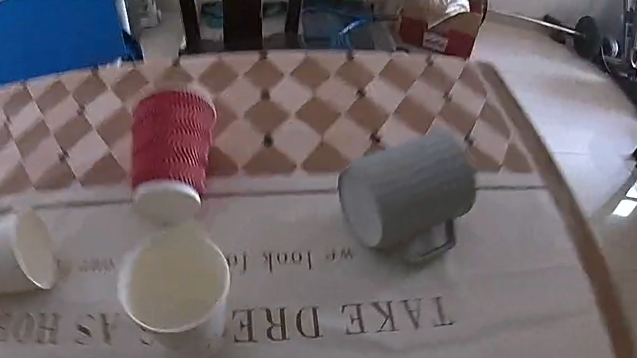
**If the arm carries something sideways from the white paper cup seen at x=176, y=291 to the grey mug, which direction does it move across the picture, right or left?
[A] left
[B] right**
[B] right

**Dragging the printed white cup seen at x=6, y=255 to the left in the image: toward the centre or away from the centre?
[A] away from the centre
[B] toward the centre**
[A] away from the centre

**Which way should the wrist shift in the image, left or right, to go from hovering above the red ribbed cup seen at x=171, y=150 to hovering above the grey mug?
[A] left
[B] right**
[B] right

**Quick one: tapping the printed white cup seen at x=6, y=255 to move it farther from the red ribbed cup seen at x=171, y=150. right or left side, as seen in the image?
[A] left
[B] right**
[B] right

